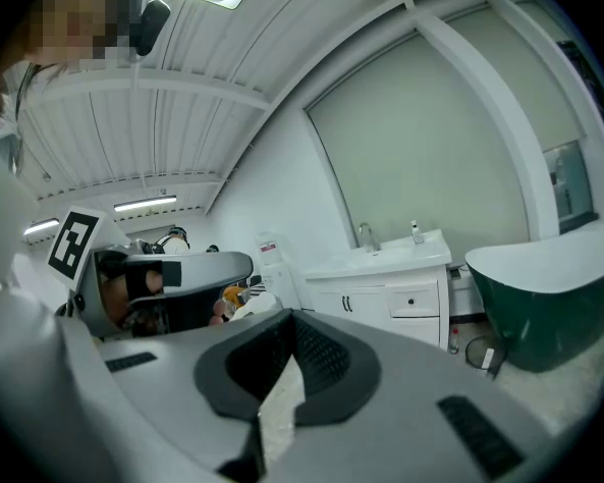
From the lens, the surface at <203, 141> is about 1.76 m away.
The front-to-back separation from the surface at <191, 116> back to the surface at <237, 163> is 1.23 m.
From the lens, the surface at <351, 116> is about 1.24 m away.
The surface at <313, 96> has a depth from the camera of 1.35 m.
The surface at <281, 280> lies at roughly 2.01 m from the camera.
